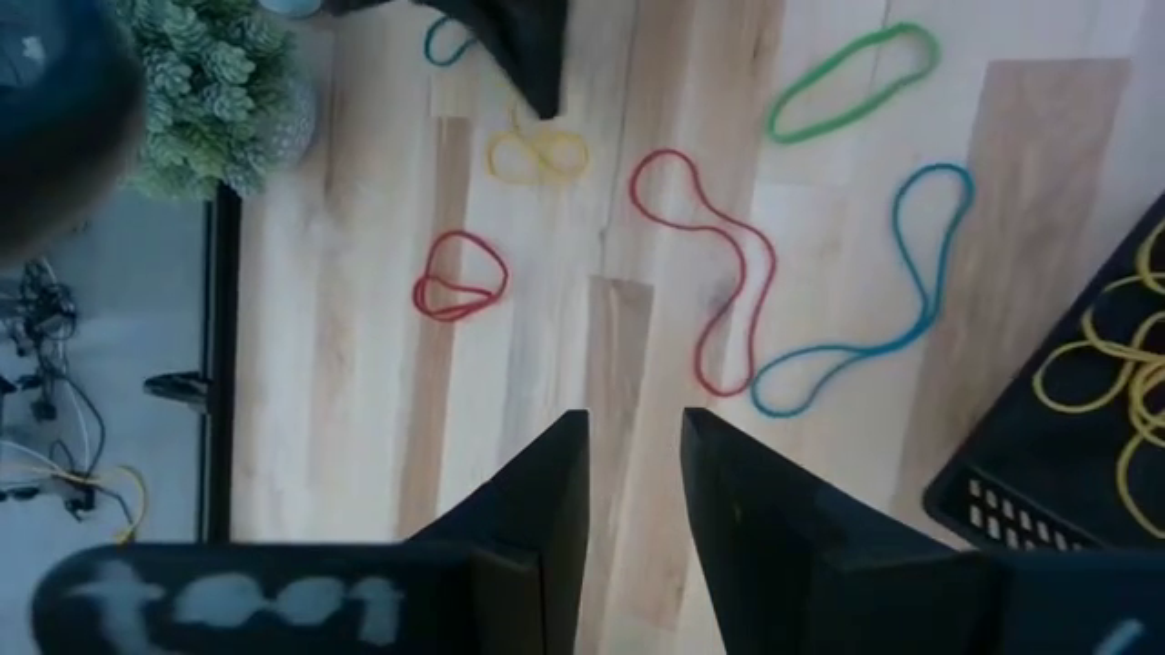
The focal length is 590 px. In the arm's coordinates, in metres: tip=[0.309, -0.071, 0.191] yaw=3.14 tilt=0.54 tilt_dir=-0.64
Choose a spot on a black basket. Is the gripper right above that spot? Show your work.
Black basket: pixel (1022, 493)
Where the gripper would land: (784, 356)
Offset right in the picture: about 0.098 m
Offset up in the picture: about -0.055 m
Picture right, in the arm's axes = (cos(yaw), sin(yaw)) = (cos(3.14), sin(3.14)) = (-1.000, 0.002)
Picture up, in the arm's axes = (-sin(yaw), cos(yaw)) = (-0.002, -1.000)
Move = offset right * picture right + offset up * picture up = 0.098 * (-1.000, 0.002) + (-0.055) * (-0.002, -1.000) = (-0.098, 0.055) m
Goal = tip + move = (0.309, -0.071) + (-0.098, 0.055) = (0.211, -0.016) m
Length of the move = sqrt((-0.098)^2 + 0.055^2) = 0.112 m
Lined up (within 0.02 m)? 0.112 >= 0.02, so no
